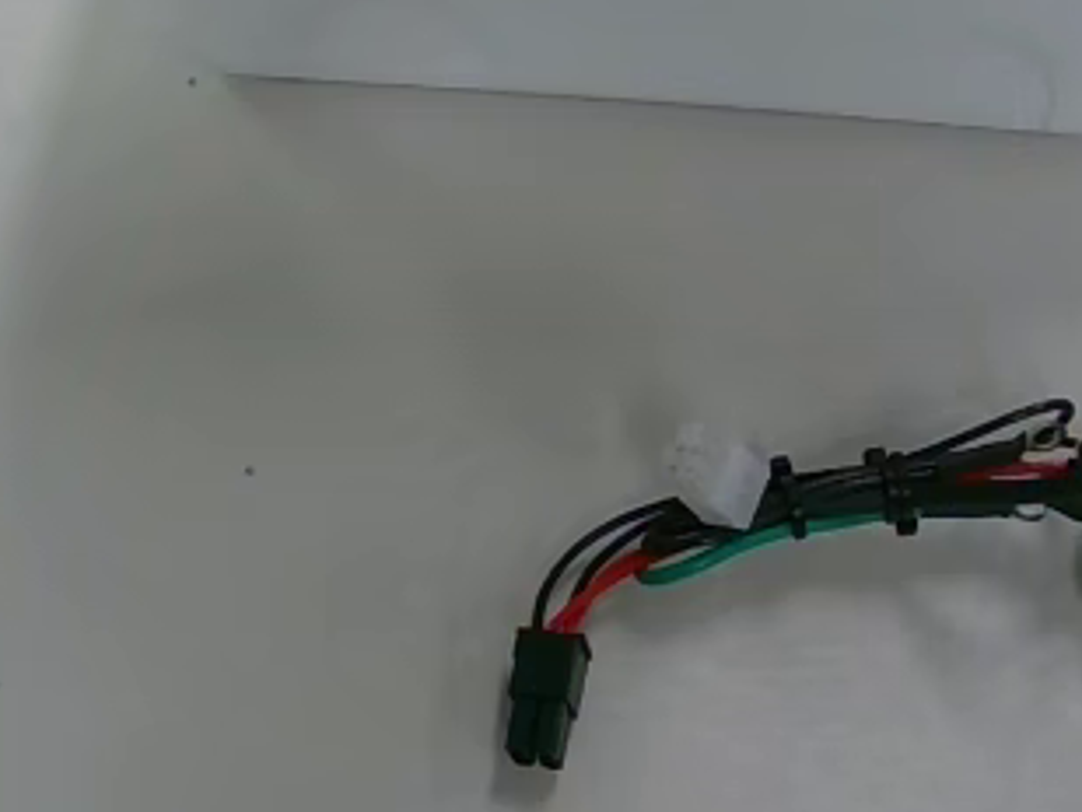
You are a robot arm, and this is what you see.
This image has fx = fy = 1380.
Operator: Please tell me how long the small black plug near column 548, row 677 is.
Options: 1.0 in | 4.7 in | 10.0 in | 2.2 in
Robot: 1.0 in
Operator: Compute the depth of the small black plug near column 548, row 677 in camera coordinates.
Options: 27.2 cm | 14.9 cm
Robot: 27.2 cm
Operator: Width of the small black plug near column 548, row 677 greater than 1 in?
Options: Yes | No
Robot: No
